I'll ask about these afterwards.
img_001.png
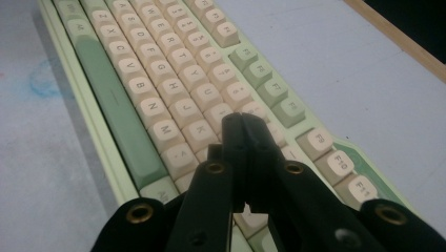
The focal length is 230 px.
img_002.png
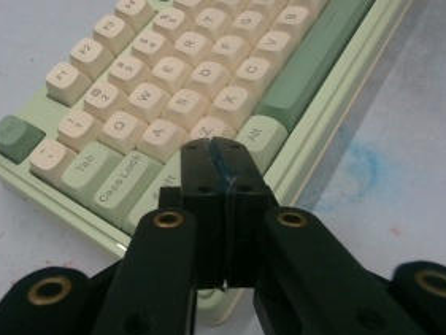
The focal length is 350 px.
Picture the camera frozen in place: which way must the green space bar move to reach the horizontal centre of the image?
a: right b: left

b

